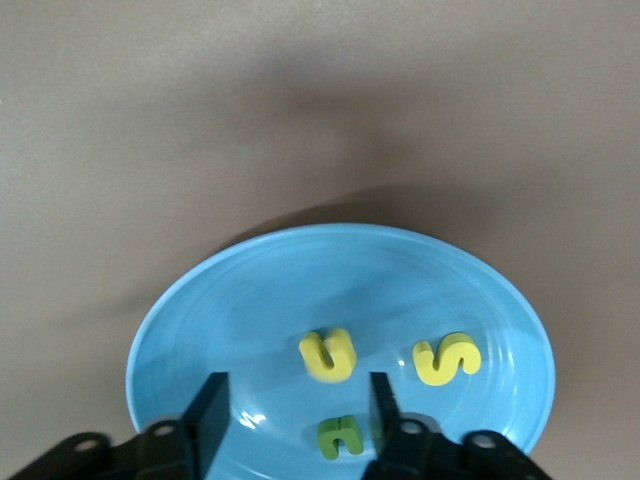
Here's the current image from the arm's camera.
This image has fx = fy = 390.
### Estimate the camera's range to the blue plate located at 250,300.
Maybe 17.1 cm.

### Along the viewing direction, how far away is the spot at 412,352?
Somewhere near 18.7 cm.

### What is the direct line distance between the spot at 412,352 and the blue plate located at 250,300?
About 8.1 cm.

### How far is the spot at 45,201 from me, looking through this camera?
Roughly 16.0 cm.

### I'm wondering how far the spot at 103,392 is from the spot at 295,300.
I'd say 12.0 cm.

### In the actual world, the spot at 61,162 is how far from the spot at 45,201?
2.0 cm or so.

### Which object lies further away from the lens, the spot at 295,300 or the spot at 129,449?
The spot at 295,300, by depth.

